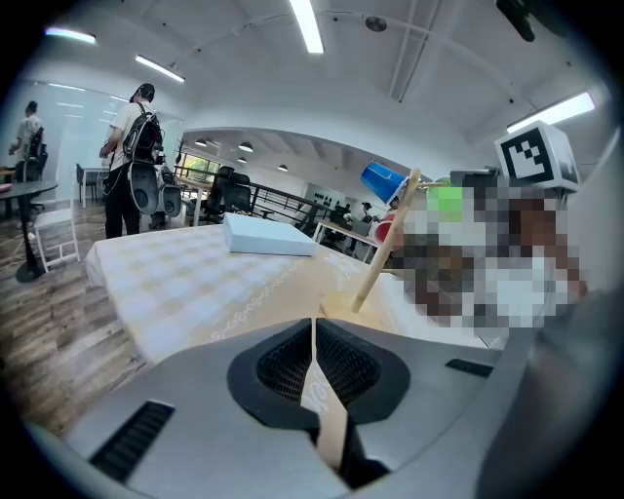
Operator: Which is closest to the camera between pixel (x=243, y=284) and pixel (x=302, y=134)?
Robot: pixel (x=243, y=284)
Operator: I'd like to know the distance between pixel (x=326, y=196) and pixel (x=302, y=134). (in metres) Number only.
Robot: 2.74
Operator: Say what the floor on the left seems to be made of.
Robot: The floor seems to be made of wood or wood-look planks.
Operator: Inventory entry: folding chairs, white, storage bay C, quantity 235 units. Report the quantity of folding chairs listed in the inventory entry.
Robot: The entry lists 235 units of folding chairs.
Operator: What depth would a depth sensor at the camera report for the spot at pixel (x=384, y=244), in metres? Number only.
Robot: 0.28
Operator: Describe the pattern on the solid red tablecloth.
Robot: The tablecloth isn't solid red; it has a pale white and yellowish checked pattern.
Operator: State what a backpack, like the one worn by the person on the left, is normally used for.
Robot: Carrying belongings on your back
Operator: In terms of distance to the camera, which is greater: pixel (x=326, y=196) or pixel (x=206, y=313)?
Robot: pixel (x=326, y=196)
